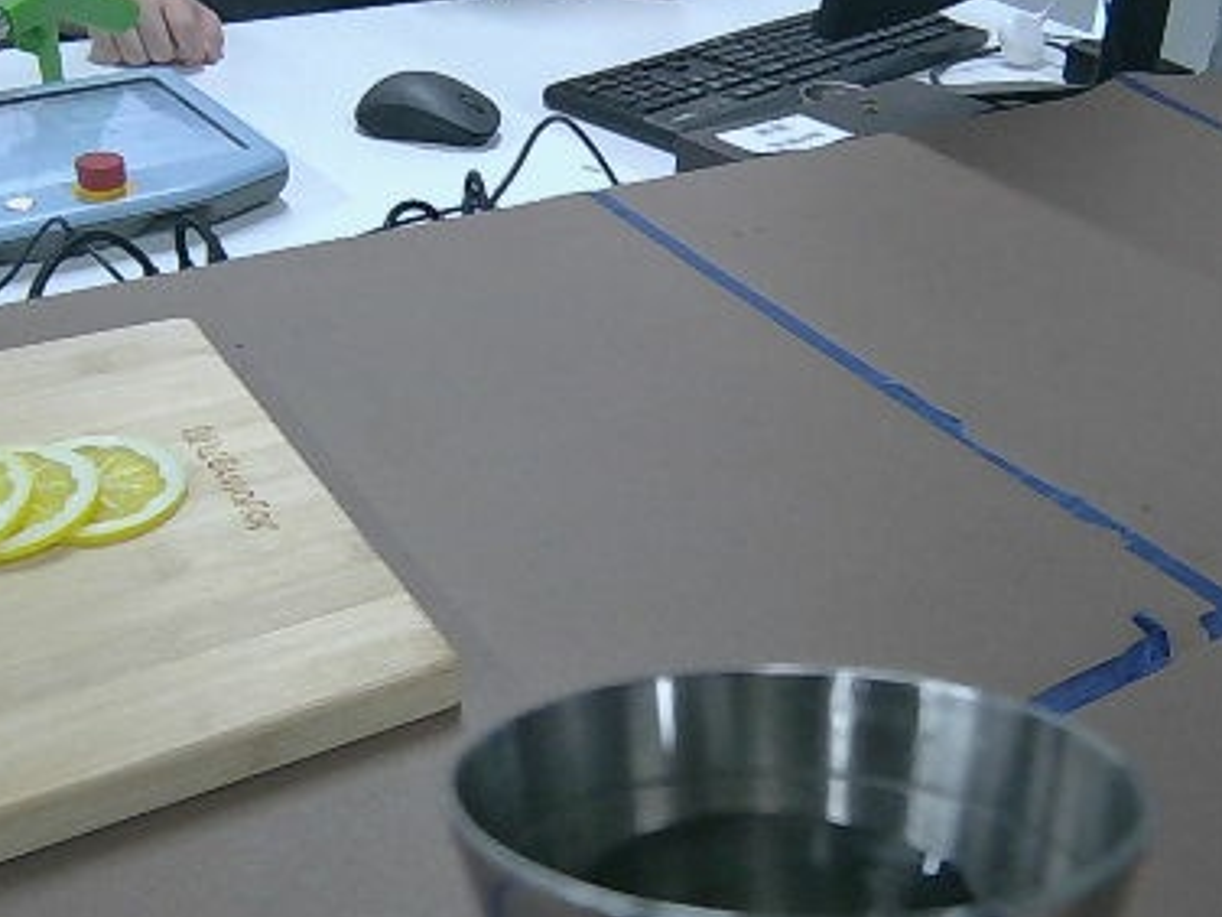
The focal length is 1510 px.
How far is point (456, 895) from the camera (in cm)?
36.9
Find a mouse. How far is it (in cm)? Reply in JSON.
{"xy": [417, 105], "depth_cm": 109.0}
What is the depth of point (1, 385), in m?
0.530
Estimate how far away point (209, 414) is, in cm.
52.2
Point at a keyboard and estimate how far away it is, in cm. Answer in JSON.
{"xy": [732, 76], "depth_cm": 121.9}
